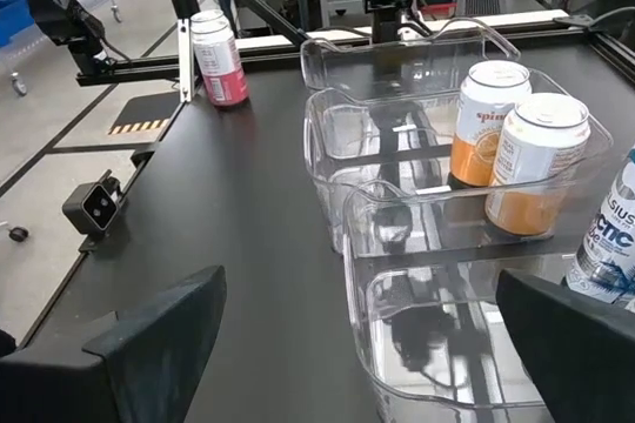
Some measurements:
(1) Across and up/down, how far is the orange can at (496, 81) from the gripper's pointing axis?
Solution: Move the gripper 14.8 centimetres to the right and 4.6 centimetres up.
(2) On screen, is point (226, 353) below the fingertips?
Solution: Yes.
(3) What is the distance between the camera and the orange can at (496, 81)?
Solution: Close to 35.6 centimetres.
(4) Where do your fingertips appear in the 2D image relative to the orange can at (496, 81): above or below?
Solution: In the 2D image, the fingertips are below the orange can at (496, 81).
